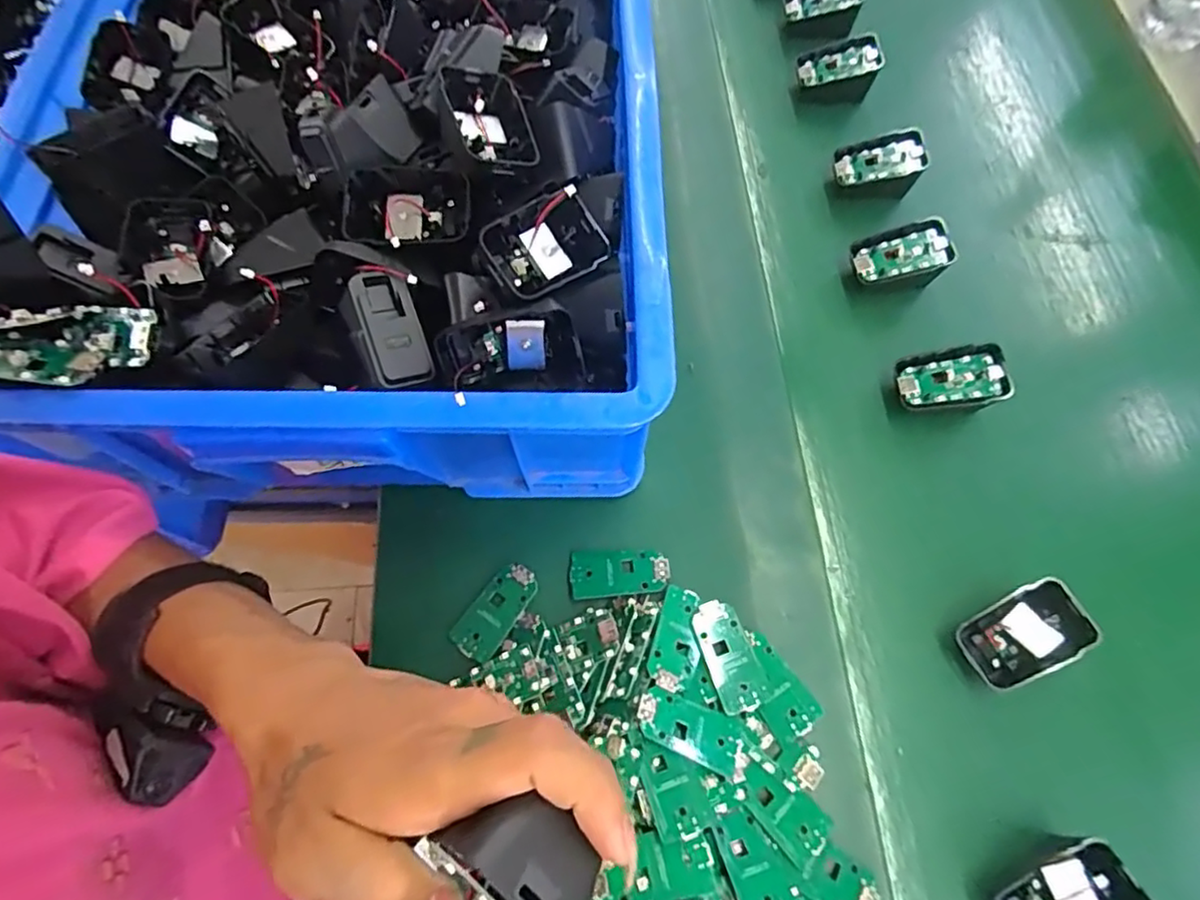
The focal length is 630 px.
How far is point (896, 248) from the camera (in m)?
0.466
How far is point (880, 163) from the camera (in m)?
0.504
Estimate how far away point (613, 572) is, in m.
0.402
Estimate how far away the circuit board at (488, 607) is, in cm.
40.2
